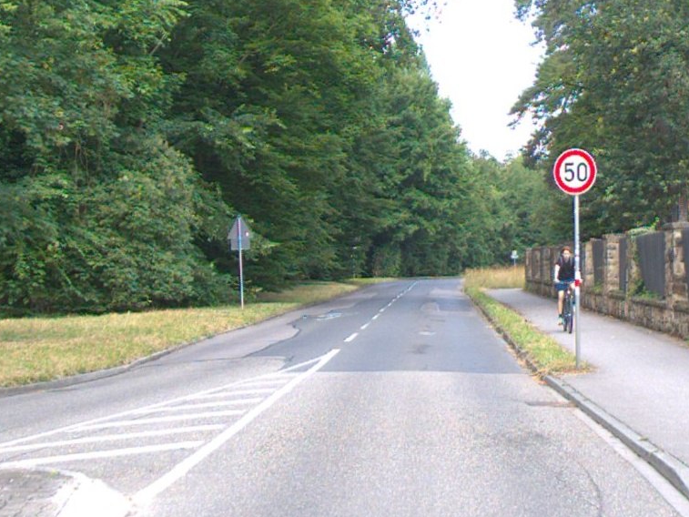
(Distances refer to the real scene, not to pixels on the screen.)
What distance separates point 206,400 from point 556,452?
227 inches

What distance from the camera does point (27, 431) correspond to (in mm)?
13555

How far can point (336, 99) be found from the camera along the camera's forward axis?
186 feet

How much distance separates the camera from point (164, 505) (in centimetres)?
862

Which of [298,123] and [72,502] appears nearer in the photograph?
[72,502]

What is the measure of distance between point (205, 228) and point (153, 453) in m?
39.2

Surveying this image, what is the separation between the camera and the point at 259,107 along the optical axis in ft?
176

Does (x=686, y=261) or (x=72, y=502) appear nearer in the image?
(x=72, y=502)

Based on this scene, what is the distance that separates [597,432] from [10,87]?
16.1 meters

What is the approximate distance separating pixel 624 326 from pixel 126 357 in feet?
34.0

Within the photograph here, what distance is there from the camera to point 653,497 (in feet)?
29.2

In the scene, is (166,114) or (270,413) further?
(166,114)

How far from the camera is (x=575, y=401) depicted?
1566 centimetres

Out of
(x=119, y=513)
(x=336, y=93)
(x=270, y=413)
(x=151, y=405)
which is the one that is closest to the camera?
(x=119, y=513)

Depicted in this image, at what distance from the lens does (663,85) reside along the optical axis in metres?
46.9

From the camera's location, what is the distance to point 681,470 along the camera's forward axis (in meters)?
10.0

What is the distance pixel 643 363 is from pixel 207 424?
28.0 ft

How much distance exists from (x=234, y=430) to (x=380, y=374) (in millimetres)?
6777

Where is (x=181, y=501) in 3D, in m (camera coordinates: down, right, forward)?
(1.35, -0.94, 8.68)

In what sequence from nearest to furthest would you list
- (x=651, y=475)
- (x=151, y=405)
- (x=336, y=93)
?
1. (x=651, y=475)
2. (x=151, y=405)
3. (x=336, y=93)

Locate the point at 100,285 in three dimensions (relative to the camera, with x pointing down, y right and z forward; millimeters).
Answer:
(727, -6895, 42270)

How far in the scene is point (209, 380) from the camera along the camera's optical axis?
19.8 meters

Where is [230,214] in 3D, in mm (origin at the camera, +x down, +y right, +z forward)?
(-1410, -3774, 49173)
